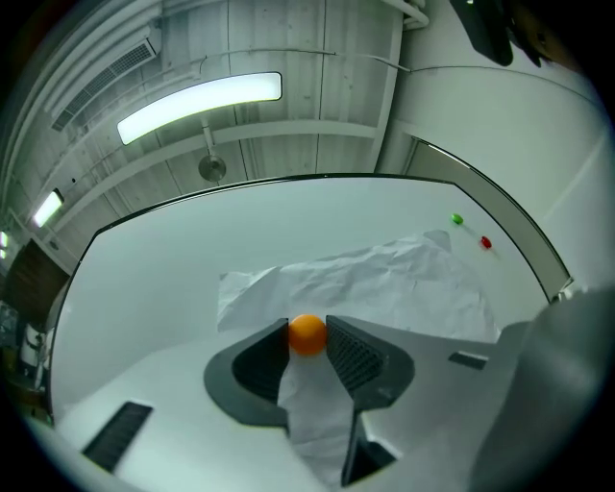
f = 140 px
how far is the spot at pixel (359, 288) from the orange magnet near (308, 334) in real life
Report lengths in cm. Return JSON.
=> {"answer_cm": 6.5}
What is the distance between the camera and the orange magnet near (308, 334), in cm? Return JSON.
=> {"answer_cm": 9.9}
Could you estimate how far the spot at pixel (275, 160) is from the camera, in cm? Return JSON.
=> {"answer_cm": 129.5}
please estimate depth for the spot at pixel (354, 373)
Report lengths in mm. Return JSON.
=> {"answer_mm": 63}
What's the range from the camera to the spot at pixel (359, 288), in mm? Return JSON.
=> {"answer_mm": 133}
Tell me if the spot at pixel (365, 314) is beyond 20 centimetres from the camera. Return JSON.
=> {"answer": false}
